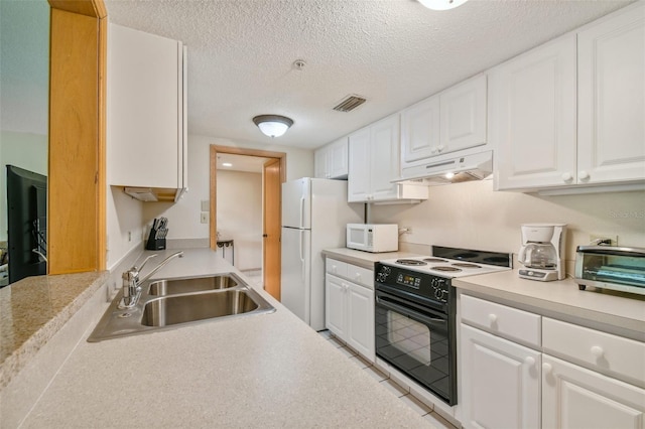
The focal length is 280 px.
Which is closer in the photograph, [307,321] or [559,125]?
[559,125]

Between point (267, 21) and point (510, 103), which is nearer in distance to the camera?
point (267, 21)

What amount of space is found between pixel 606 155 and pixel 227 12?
1.86 meters

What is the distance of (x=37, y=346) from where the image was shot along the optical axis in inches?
21.1

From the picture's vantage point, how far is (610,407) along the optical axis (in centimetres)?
105

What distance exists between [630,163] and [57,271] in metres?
2.37

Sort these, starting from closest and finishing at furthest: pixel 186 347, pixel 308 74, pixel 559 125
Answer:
pixel 186 347 < pixel 559 125 < pixel 308 74

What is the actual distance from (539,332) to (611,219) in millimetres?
786

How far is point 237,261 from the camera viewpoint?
18.8 ft

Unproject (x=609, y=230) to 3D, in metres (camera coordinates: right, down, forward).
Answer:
(1.51, 0.08, 1.48)

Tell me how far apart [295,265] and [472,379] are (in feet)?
6.68

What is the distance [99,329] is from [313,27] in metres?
1.53

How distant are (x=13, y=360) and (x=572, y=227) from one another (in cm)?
227

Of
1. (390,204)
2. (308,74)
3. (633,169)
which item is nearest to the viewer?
(633,169)

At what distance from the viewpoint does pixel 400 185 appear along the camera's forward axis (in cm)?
244

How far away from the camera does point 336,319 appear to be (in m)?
2.78

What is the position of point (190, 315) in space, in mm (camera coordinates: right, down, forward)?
(-645, 496, 1378)

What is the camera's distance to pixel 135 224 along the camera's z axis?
8.12 ft

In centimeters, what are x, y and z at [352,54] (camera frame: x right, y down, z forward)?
(17, -92, 162)

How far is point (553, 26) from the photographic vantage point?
54.7 inches

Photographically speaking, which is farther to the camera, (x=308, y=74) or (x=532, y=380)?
(x=308, y=74)

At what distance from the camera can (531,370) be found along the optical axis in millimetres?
1265

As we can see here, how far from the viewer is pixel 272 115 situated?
2564mm
